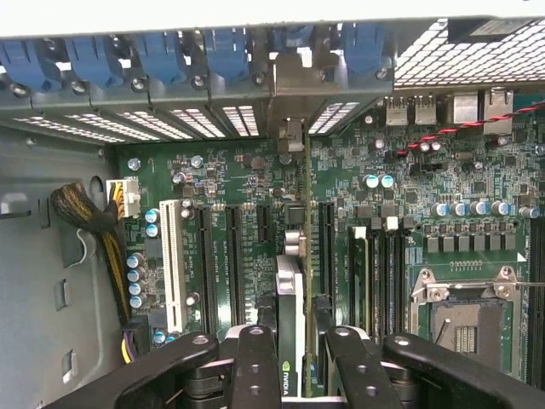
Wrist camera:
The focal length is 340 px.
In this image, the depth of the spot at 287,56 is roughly 111 mm.
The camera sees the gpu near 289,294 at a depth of 148 mm.
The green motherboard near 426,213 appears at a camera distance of 225 mm.
